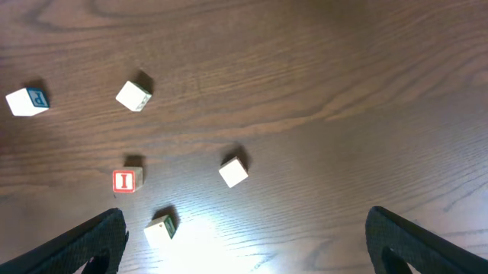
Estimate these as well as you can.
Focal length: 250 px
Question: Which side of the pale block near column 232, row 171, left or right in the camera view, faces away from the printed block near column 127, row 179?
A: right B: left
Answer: A

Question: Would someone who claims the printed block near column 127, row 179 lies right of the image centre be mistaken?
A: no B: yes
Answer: B

